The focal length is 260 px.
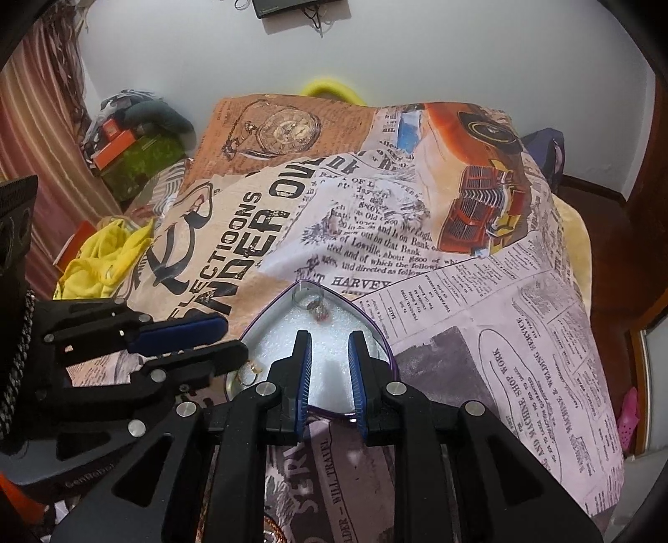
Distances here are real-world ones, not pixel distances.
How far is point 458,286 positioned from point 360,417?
14.6cm

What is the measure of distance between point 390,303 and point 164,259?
0.794ft

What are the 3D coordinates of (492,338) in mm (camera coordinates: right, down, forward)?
(112, 42, 143)

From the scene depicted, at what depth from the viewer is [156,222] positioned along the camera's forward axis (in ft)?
1.889

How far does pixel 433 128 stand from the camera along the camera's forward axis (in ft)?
1.382

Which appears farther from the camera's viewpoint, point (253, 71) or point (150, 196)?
point (253, 71)

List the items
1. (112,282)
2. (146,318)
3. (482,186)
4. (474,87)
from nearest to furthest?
1. (146,318)
2. (482,186)
3. (112,282)
4. (474,87)

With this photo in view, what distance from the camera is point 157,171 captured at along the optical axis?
125.3 centimetres

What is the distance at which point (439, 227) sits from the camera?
23.0cm

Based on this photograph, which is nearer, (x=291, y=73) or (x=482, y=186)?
(x=482, y=186)

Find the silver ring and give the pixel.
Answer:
[317,307]

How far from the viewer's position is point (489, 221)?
23.5 cm

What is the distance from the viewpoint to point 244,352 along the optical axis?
0.396ft

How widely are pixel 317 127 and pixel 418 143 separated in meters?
0.198

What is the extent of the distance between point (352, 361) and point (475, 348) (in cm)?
9.8

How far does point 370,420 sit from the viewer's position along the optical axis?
0.068 meters

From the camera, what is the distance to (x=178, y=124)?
1.205 meters

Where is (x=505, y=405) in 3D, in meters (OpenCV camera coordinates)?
(0.109, 0.078, 0.113)

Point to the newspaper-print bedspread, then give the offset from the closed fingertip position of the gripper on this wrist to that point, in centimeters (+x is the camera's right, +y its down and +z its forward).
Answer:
(459, 292), offset (10.0, -2.4, 4.6)
